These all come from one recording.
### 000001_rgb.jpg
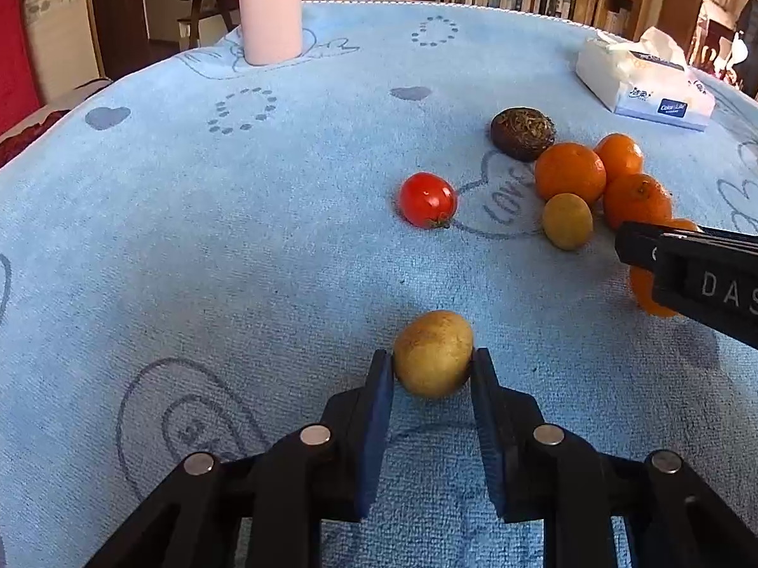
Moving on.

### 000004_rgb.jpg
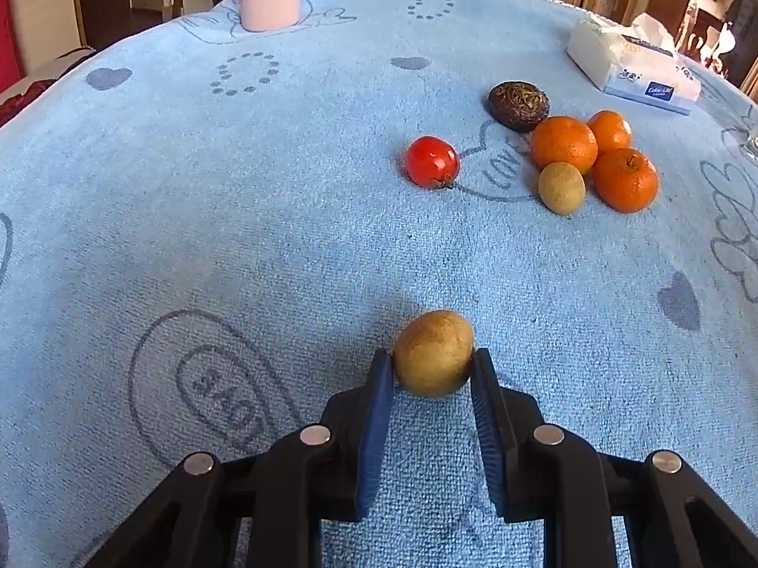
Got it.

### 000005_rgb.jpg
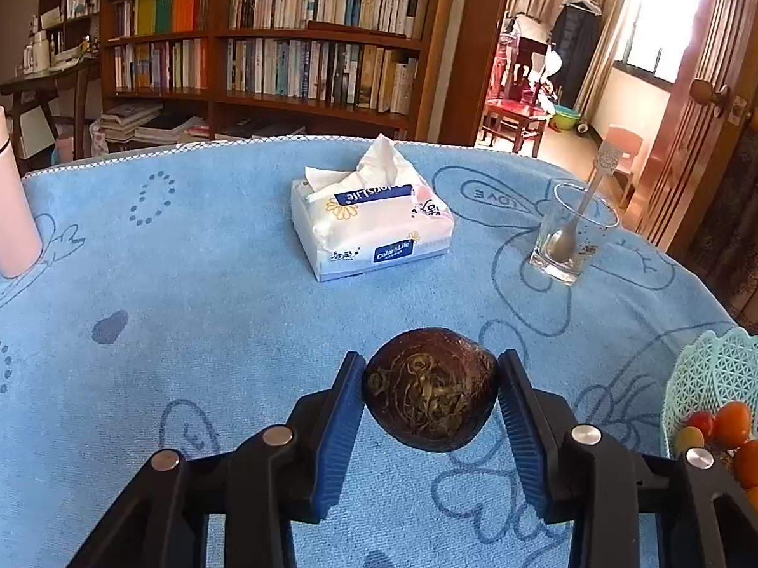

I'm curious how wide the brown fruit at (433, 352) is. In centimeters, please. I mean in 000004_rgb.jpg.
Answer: 2.4 centimeters
